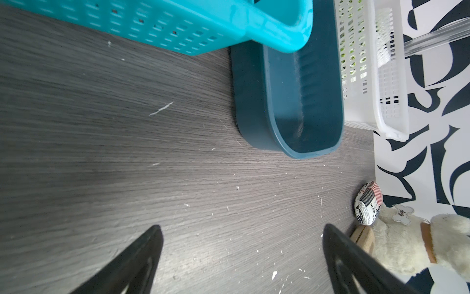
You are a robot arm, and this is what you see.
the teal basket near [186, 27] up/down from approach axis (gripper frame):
Up by 10.2 centimeters.
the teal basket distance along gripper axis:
6.1 centimeters.
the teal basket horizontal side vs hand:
Left.
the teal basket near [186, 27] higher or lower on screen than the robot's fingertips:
Higher.
